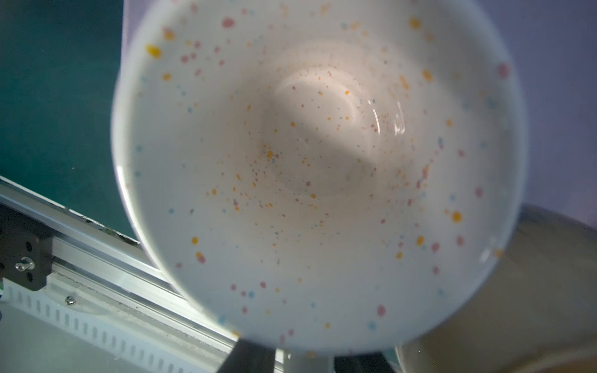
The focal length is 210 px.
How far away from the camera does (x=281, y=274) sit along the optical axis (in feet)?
0.227

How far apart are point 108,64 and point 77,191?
107mm

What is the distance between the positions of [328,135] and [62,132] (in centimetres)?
20.9

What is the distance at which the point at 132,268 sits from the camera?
194 mm

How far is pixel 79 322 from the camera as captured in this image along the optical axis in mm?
217

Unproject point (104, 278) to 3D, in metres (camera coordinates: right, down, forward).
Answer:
(-0.186, 0.096, 0.200)

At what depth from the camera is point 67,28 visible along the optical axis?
144mm

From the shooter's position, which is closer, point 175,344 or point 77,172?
point 77,172

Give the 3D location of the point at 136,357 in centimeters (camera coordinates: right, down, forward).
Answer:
(-17.0, 18.2, 21.9)

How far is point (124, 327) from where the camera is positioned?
0.691ft

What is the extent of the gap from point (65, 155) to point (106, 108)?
0.059 m

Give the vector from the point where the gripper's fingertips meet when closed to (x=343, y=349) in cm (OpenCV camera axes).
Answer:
(1.2, -0.8, -4.1)

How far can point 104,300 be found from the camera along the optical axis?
20.6 cm

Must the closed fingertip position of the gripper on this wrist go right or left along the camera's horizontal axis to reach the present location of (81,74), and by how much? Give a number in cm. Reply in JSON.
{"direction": "left", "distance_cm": 15.6}

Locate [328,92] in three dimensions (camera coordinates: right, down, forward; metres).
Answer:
(0.016, -0.041, 0.116)

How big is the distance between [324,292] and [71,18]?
0.732 feet

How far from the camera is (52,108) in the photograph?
0.527 ft

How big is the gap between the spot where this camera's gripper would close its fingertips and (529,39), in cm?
17.0

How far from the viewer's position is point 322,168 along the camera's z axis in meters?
0.126

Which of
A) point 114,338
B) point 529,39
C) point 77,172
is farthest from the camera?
point 114,338

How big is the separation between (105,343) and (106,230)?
0.129 m

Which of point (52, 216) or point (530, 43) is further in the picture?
point (52, 216)

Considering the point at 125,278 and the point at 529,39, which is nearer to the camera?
the point at 529,39

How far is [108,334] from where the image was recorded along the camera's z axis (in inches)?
8.51

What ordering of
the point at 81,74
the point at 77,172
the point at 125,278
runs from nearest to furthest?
the point at 81,74 → the point at 77,172 → the point at 125,278

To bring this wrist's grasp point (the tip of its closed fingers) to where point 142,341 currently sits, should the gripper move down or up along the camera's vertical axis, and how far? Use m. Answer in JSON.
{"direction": "down", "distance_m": 0.111}

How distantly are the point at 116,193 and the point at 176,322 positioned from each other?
127 mm
